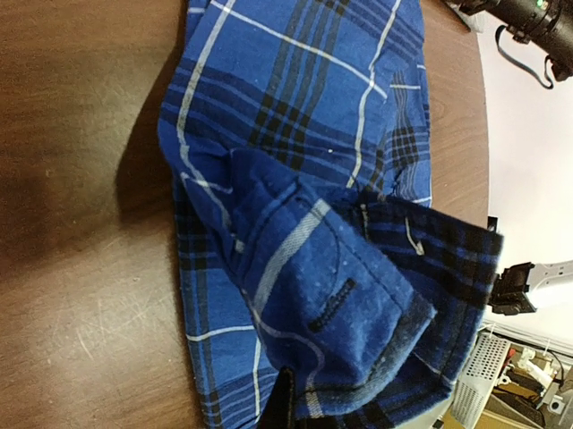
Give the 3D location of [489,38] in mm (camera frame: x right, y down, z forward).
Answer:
(412, -391, 462)

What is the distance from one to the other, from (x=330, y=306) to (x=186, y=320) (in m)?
0.11

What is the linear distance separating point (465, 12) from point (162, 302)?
1.189 feet

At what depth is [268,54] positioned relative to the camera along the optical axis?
0.16 meters

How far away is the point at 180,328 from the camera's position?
0.17m

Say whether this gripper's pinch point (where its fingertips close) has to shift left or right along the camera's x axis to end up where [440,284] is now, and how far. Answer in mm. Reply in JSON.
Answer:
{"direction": "right", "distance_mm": 66}

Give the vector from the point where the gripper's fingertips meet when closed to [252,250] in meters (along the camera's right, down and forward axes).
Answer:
(-0.015, -0.044, 0.007)

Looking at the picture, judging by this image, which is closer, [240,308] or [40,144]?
[40,144]

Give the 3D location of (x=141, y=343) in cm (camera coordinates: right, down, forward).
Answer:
(-9.1, 7.1, 15.3)

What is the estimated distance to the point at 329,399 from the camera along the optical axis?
75mm

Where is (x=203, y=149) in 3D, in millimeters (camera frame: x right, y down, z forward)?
(-45, -37, 142)

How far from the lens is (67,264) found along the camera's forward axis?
0.401ft

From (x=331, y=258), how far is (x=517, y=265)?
20.58 inches

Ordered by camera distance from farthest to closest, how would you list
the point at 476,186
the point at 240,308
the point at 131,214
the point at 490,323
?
the point at 490,323, the point at 476,186, the point at 240,308, the point at 131,214

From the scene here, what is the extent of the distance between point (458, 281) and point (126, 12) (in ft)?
0.70

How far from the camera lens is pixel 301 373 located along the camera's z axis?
83mm

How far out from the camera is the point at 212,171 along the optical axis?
0.433 ft

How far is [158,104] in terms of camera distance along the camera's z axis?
0.463 ft

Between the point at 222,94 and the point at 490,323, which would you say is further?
the point at 490,323

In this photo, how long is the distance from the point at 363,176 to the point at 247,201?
13.6 cm

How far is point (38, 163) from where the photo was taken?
0.11m

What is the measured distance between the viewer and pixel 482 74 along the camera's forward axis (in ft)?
1.57

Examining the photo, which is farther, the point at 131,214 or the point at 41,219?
the point at 131,214

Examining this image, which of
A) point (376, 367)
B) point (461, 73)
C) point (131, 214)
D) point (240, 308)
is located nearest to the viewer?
point (376, 367)

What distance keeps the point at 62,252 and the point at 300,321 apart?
124mm

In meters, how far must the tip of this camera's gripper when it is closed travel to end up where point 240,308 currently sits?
0.10

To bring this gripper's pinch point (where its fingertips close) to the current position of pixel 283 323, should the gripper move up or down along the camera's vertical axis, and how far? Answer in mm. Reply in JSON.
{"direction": "up", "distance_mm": 22}
